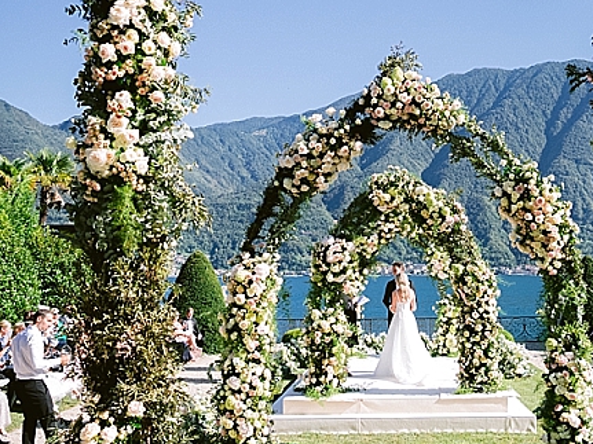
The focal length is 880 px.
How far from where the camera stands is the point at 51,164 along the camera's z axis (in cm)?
4332

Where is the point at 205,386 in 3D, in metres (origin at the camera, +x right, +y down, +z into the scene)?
(-1.83, 3.42, 18.56)

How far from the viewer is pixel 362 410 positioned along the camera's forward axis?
13410 mm

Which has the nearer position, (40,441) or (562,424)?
(562,424)

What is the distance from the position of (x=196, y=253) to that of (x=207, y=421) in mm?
16088

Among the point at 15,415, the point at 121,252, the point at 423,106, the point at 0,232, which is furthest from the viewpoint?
the point at 0,232

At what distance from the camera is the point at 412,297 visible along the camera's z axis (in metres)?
15.1

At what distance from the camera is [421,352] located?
14.8 meters

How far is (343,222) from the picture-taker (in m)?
15.6

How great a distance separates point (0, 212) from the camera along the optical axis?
78.0 ft

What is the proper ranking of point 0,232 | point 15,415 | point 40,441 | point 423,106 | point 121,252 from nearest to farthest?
point 121,252, point 423,106, point 40,441, point 15,415, point 0,232

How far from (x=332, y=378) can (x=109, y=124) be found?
909 cm

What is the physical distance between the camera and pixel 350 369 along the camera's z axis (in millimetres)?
16290

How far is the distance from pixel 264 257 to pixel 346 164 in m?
1.58

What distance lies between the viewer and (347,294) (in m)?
15.5

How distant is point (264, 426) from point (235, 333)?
1.28 meters

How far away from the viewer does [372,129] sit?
35.3 feet

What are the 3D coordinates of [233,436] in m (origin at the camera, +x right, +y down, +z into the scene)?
(-0.76, 2.68, 11.16)

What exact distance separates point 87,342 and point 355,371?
36.1 ft

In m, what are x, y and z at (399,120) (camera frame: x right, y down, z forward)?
(1.27, -1.24, 10.58)

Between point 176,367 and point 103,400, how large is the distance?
486 mm

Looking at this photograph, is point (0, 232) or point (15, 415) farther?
point (0, 232)

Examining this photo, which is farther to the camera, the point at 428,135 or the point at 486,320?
the point at 486,320
